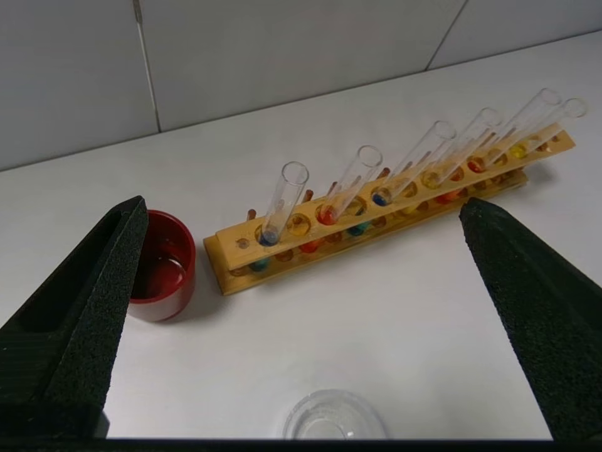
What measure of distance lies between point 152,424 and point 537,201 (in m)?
0.522

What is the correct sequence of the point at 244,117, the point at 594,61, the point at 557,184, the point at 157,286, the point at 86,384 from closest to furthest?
the point at 86,384
the point at 157,286
the point at 244,117
the point at 557,184
the point at 594,61

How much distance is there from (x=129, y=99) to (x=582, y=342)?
449 millimetres

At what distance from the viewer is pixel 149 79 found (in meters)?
0.416

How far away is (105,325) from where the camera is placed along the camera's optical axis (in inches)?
3.47

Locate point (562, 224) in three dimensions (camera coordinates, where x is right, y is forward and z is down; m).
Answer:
(0.330, 0.535, -0.002)

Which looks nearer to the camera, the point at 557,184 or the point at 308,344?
the point at 308,344

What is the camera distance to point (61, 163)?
448 millimetres

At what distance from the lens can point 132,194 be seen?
446mm

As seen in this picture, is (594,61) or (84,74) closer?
(84,74)

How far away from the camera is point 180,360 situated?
377 mm

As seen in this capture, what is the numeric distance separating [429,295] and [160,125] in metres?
0.369

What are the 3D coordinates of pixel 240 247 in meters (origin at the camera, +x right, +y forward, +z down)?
(-0.052, 0.345, 0.018)

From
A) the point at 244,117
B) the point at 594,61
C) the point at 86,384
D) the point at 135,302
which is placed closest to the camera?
the point at 86,384

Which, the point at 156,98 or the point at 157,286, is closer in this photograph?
the point at 157,286

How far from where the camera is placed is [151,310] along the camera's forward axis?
328mm

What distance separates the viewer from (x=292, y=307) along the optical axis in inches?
16.58

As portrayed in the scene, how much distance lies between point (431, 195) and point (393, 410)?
210 mm

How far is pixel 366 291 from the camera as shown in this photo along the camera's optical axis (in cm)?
44.4

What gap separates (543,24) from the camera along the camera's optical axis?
0.656 m

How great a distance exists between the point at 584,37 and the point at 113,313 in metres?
0.907

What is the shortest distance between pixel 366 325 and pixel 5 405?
39.1 cm

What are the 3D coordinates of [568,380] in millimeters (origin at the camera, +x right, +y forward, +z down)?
(52, 83, 30)
